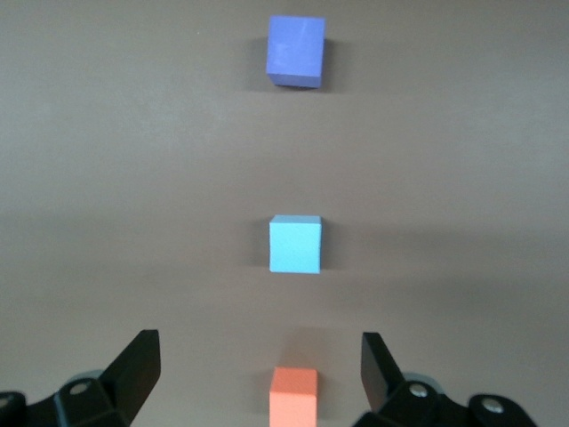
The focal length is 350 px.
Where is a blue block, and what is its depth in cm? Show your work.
Location: (296, 244)
Edge pixels: (269, 244), (321, 244)
Size in pixels = 321 - 269 = 52 px
Physical size ~ 6.0 cm
Depth = focal length * physical size / size in pixels = 350 * 6.0 / 52 = 40.4 cm
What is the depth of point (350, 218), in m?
0.455
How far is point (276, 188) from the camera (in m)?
0.457
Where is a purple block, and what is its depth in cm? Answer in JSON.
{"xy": [296, 51], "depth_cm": 37.5}
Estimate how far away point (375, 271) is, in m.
0.464
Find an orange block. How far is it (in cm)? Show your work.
Location: (294, 396)
Edge pixels: (269, 396), (316, 396)
Size in pixels = 316 - 269 = 47 px
Physical size ~ 6.1 cm
Depth = focal length * physical size / size in pixels = 350 * 6.1 / 47 = 45.4 cm
